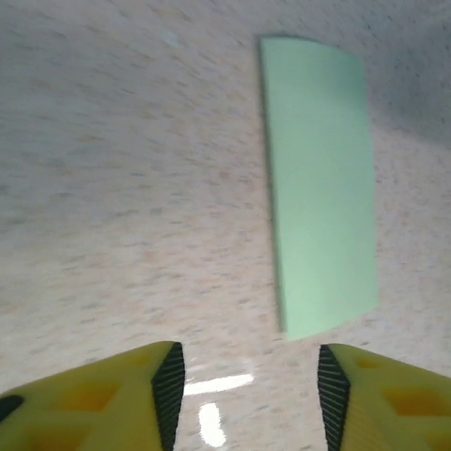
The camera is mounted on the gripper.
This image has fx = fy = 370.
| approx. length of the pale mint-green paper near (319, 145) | 20.3 cm. |
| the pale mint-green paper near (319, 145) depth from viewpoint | 25.8 cm. |
